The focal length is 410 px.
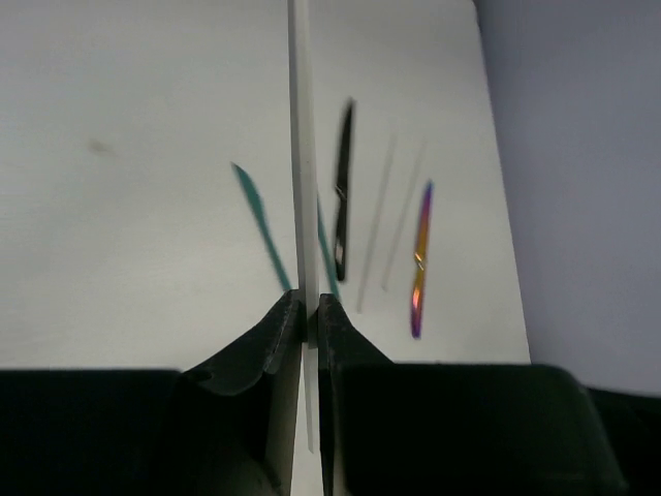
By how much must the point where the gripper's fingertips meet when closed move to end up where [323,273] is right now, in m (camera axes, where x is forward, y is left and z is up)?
(0.281, -0.003, -0.003)

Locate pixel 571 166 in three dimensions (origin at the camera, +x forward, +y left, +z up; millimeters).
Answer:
(665, -408, 145)

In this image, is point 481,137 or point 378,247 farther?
point 481,137

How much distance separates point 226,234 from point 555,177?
1.942ft

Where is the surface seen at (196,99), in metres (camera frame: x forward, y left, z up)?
(0.355, 0.115, 0.137)

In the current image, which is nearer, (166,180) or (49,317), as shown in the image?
(49,317)

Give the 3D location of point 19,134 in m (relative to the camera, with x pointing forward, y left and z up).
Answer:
(0.272, 0.210, 0.081)

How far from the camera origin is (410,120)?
544 millimetres

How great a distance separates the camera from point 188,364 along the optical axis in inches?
13.12

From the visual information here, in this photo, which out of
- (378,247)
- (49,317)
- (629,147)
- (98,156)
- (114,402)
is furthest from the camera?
(629,147)

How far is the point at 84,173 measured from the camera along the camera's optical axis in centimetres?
29.5

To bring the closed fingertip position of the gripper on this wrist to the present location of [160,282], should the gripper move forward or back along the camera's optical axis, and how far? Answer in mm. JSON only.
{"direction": "forward", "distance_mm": 175}

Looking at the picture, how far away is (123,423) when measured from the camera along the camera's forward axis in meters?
0.03

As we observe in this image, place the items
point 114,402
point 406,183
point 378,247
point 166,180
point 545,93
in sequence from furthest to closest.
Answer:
1. point 545,93
2. point 406,183
3. point 378,247
4. point 166,180
5. point 114,402

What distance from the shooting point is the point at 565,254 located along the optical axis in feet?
2.27

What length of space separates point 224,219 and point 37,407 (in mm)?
342

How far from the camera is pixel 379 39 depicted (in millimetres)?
518

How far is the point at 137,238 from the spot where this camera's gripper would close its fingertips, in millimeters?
221

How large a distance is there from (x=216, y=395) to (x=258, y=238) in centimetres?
34.3

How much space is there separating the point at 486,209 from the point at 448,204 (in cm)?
10.7

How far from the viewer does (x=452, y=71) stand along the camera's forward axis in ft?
2.04

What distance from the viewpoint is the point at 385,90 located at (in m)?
0.52

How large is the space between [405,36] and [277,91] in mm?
251

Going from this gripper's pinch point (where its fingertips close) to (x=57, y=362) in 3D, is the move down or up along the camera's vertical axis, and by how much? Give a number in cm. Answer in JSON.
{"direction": "down", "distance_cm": 5.8}

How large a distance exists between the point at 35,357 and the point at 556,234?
743 mm

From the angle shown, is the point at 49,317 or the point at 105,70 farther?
the point at 105,70

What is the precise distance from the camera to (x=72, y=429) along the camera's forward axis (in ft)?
0.10
